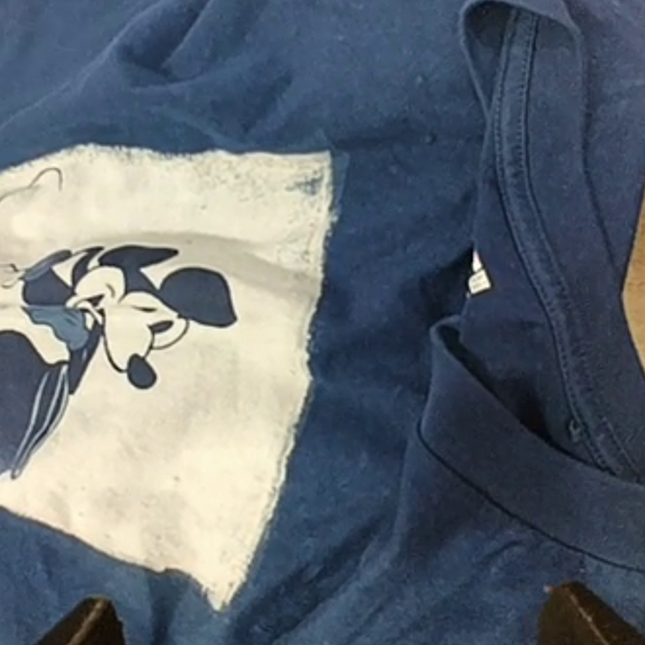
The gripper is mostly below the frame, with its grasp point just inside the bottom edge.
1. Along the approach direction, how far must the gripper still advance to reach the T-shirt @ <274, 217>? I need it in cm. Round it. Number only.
15
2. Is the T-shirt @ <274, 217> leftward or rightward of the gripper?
left
